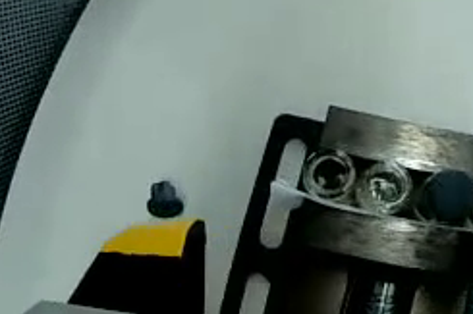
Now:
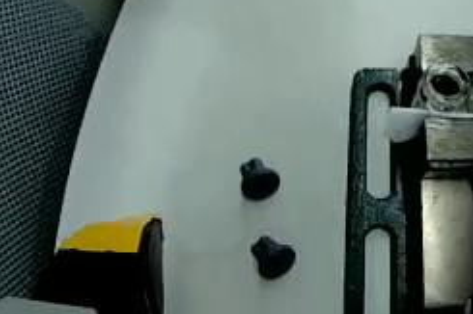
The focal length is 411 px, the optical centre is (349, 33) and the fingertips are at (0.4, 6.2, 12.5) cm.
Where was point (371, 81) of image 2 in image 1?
[292, 128]
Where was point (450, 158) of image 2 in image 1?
[319, 247]
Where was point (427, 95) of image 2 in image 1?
[312, 178]
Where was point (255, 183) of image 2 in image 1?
[161, 206]
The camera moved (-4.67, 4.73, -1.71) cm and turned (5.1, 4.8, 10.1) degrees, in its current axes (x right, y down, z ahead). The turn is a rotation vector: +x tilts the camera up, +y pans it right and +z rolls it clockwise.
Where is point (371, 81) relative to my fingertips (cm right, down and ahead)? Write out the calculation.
Match in image 1: (292, 128)
Lens distortion: small
Without the rotation = (292, 128) rotated by (-5.1, -4.8, -10.1) degrees = (276, 181)
Shift in y = 181 - 81 = 100 px
Pixels from centre = 181 - 33 = 148 px
Depth = (focal length * move down - pixels from centre * move ahead) / shift = (411 * 4.73 - 148 * (-1.71)) / 100 = (1944.03 - (-253.08)) / 100 = 2197.11 / 100 = 22.0 cm
Right of the camera = (x - centre x) * depth / focal length = (371 - 349) * 22.0 / 411 = 1.2 cm
Down from the camera = (y - centre y) * depth / focal length = (81 - 33) * 22.0 / 411 = 2.6 cm
From the fingertips = (right, down, depth) - fingertips = (1.2, 2.6, 22.0) - (0.4, 6.2, 12.5) = (0.8, -3.6, 9.5) cm
Between the fingers? no
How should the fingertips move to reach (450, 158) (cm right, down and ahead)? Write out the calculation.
Match in image 1: (319, 247)
Lens distortion: too large to triangulate
Depth by eye: about 15.1 cm
Right of the camera: about 4.0 cm
Down from the camera: about 4.9 cm
From the fingertips = (right, down, depth) - fingertips = (4.0, 4.9, 15.1) - (0.4, 6.2, 12.5) = (3.6, -1.3, 2.6) cm
Between the fingers? no
